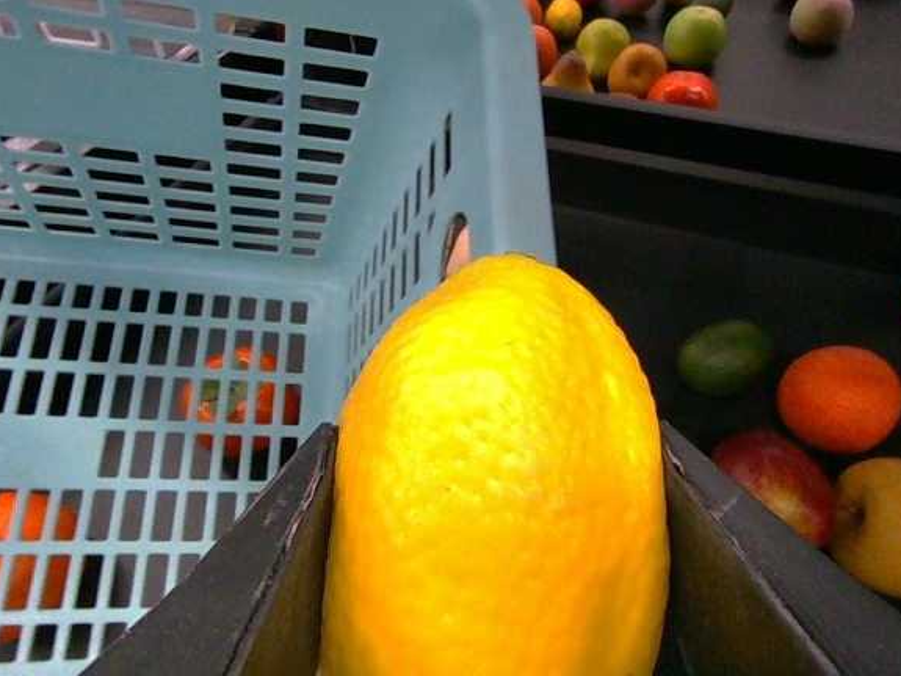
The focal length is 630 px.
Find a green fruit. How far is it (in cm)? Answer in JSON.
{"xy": [726, 355], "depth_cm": 48.3}
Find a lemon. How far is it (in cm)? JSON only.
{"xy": [499, 505], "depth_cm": 7.3}
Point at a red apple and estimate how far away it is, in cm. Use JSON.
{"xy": [773, 479], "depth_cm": 39.1}
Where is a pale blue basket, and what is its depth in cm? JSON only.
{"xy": [406, 50], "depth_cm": 21.3}
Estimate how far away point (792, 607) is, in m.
0.063
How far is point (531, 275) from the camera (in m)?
0.096
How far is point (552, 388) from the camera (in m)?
0.079
